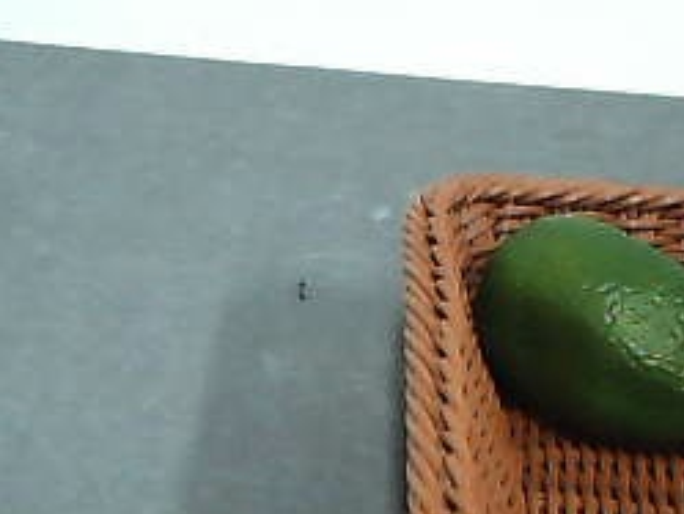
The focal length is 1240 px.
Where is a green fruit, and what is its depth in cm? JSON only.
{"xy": [605, 339], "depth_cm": 34.6}
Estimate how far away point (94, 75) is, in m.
0.679
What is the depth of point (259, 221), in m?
0.524
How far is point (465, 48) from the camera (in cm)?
70.2
